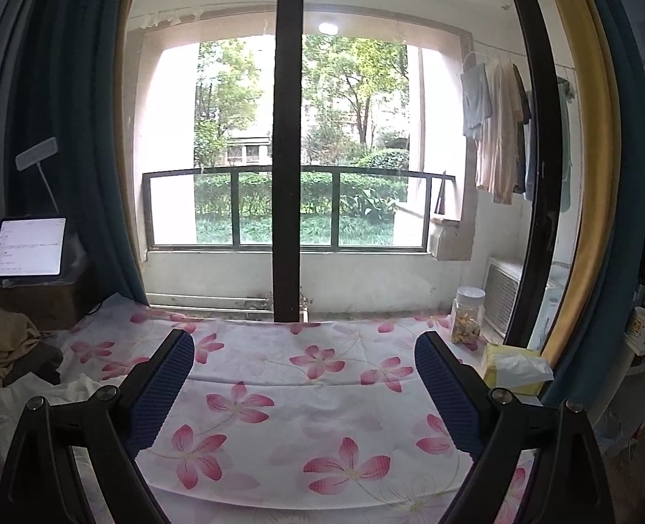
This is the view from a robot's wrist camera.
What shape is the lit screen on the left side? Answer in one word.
Rectangular
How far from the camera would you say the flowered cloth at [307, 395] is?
0.43 meters
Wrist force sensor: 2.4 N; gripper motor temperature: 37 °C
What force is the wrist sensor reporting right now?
2.4 N
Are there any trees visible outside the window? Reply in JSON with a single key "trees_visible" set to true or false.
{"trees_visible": true}
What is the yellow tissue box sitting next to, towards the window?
A clear jar with a lid
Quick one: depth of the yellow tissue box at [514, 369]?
0.37 meters
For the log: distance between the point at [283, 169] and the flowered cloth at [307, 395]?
0.48 meters
